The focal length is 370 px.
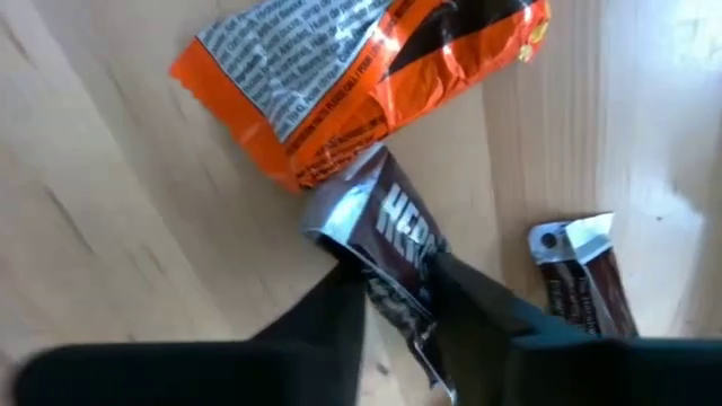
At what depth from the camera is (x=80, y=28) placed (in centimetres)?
6.9

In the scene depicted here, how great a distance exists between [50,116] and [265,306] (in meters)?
0.066

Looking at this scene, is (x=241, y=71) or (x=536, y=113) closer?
(x=241, y=71)

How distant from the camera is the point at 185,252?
0.303 feet

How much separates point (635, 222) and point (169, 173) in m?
0.131

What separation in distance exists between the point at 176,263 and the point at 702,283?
0.563 ft

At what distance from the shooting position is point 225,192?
8.7cm

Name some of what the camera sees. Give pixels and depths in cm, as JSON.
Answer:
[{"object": "orange candy", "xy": [361, 78], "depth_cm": 6.9}, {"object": "dark brown candy", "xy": [388, 230], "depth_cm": 8.4}]

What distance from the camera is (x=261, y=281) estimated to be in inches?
3.93

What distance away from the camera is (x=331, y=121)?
0.071 meters

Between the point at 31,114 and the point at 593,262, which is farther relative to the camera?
the point at 593,262

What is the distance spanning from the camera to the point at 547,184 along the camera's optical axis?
3.95 inches

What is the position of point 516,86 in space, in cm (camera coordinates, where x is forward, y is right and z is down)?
(8.7, 3.5, -2.8)

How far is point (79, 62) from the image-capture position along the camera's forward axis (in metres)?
0.071

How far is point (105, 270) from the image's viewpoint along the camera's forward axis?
9.1 centimetres

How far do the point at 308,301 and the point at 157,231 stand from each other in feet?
0.147

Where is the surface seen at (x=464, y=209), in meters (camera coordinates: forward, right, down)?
(0.100, 0.026, 0.002)

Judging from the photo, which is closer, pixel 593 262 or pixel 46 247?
pixel 46 247
